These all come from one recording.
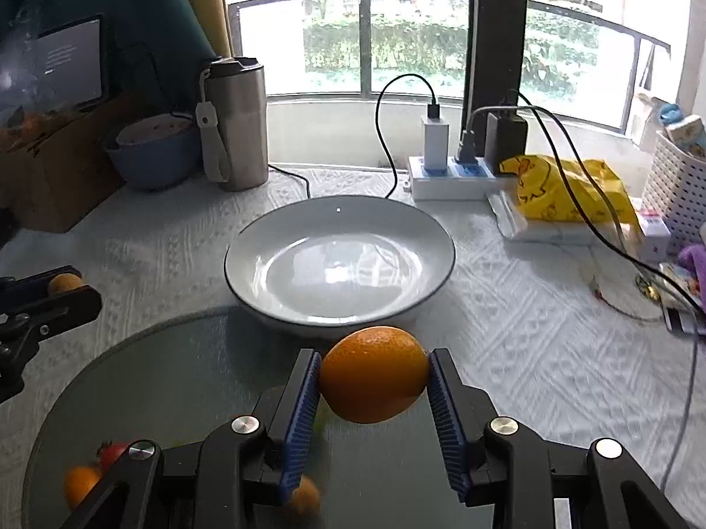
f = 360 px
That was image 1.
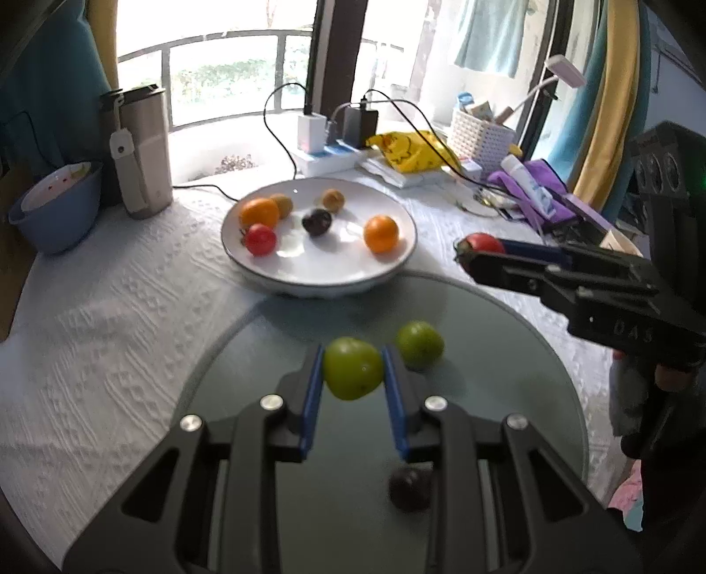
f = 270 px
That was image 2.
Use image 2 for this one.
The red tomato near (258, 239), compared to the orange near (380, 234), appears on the left side in the image.
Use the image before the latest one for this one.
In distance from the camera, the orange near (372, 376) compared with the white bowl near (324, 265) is closer.
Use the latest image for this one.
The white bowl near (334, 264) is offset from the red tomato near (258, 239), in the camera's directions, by 6.2 cm right, 1.9 cm down and 2.1 cm forward.
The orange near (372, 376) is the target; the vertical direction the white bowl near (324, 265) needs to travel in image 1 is down.
